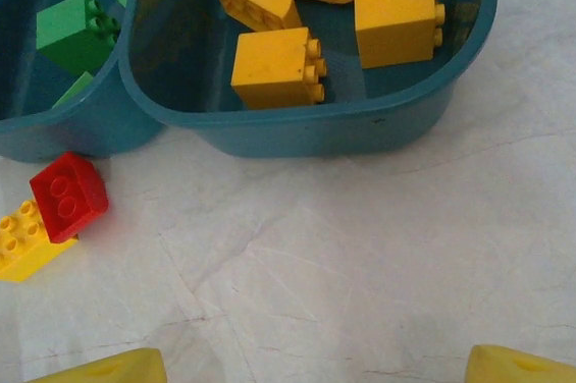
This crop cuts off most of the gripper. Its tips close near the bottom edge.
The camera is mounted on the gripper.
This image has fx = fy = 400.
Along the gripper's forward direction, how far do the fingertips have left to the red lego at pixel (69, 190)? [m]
Approx. 0.148 metres.

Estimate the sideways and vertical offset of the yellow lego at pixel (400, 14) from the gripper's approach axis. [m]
The sideways and vertical offset from the gripper's axis to the yellow lego at pixel (400, 14) is 0.042 metres to the right and 0.075 metres up.

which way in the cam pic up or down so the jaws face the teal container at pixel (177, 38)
Go up to aim at the teal container at pixel (177, 38).

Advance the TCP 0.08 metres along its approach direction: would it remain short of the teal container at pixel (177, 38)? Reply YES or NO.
YES

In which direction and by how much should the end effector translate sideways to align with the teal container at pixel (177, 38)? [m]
Estimate: 0.075 metres to the left.

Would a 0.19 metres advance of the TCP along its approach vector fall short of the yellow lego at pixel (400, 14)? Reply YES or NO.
NO

